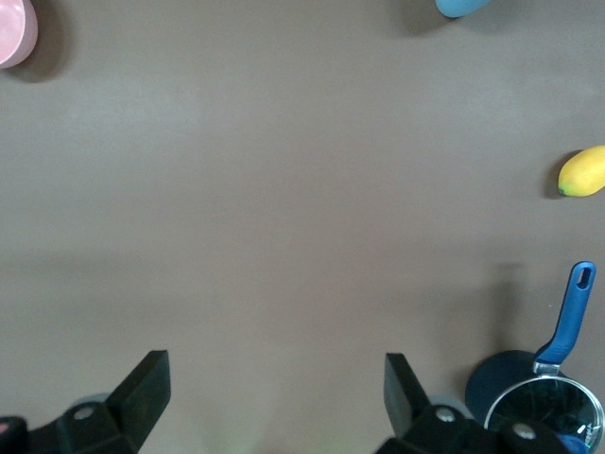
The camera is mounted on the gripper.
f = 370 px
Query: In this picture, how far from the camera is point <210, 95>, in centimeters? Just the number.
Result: 52.9
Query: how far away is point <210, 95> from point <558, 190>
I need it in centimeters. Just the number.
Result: 53.6
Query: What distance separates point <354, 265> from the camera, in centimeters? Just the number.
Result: 56.8
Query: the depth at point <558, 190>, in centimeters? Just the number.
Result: 54.4
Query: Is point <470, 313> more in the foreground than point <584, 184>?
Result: No.
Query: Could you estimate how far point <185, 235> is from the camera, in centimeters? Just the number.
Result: 56.6
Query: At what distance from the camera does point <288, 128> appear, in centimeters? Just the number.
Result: 53.5
